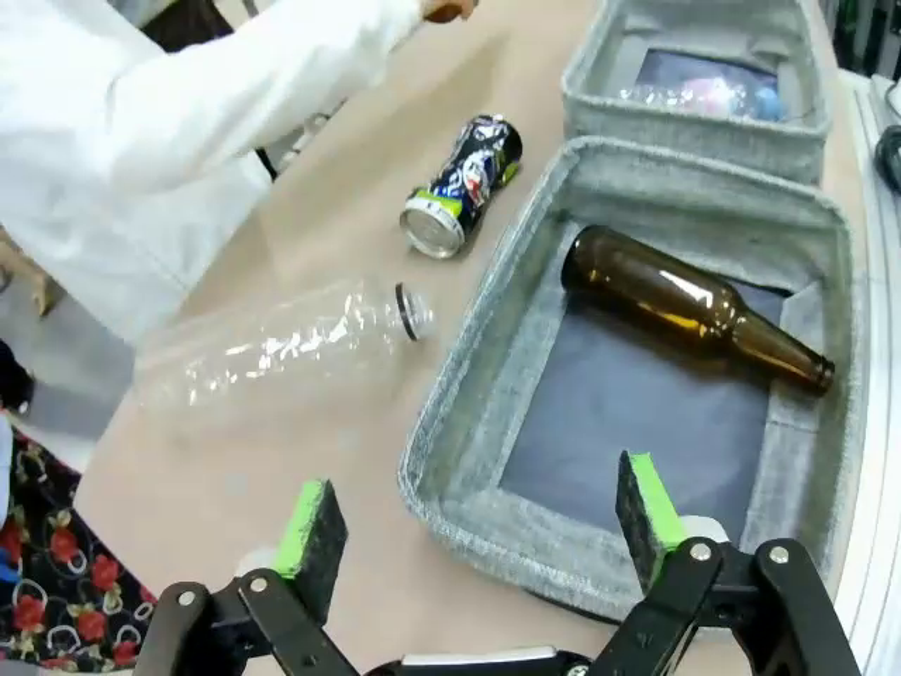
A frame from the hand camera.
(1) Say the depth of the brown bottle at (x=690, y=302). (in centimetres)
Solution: 30.1 cm.
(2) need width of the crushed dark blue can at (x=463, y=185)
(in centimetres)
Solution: 5.0 cm.
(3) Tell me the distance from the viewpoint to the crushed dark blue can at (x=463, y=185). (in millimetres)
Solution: 399 mm.
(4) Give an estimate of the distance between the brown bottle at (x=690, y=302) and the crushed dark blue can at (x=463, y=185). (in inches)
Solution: 7.9 in.
